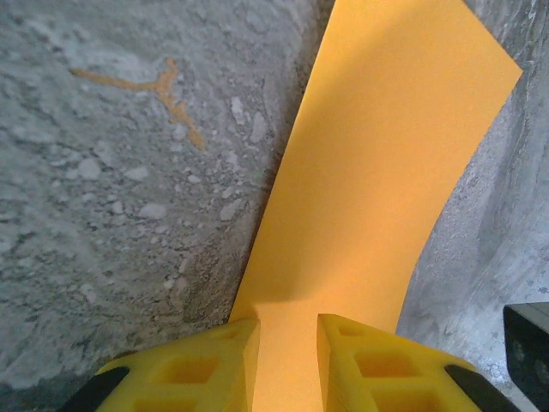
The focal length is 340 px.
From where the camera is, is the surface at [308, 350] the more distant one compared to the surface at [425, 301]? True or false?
false
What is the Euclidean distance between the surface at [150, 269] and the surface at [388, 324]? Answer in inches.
About 5.2 inches.
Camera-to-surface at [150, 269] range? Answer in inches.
2.4 inches or so.
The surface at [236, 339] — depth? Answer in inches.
Close to 2.9 inches.
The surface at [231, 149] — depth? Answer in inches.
It's about 2.4 inches away.
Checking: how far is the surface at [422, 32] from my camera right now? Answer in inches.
About 3.1 inches.
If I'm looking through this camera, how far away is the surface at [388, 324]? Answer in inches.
The camera is 6.4 inches from the surface at [388, 324].
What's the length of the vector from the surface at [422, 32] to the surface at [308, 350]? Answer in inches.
My estimate is 4.0 inches.
